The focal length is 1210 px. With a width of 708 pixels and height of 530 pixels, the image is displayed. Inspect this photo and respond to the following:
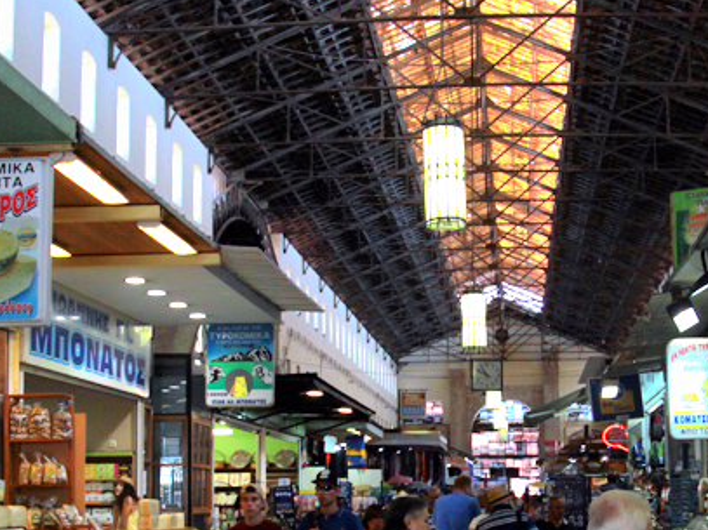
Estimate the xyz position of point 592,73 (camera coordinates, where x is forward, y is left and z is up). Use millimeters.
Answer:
(18495, -3648, 2909)

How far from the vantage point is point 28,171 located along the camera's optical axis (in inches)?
300

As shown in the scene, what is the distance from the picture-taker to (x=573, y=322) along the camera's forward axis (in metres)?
42.8

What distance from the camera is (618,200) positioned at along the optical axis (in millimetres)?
24794

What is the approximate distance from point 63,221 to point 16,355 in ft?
5.93

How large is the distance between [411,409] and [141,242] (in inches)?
1226

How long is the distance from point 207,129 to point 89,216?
30.7 feet

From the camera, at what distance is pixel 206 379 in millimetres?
16680

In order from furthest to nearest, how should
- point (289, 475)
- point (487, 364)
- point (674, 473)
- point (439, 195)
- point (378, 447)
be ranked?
point (487, 364)
point (378, 447)
point (289, 475)
point (674, 473)
point (439, 195)

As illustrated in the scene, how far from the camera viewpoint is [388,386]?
4187 centimetres

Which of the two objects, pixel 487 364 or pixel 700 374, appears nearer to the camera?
pixel 700 374

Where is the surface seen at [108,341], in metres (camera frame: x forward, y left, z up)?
(14.83, 2.93, -0.94)

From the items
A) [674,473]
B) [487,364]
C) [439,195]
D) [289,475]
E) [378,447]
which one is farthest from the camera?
[487,364]

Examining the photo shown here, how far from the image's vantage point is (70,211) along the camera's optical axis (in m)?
10.1

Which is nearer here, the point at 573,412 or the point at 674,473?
the point at 674,473

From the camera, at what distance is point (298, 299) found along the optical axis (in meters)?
14.4

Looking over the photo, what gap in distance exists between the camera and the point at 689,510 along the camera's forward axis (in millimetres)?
15255

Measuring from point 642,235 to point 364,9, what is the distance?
11.9m

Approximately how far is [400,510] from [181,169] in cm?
709

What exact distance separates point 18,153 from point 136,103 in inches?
152

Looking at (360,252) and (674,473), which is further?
(360,252)

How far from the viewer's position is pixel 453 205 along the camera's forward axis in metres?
12.0

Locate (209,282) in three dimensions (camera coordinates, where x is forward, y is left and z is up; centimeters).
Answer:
(1300, 151, -20)
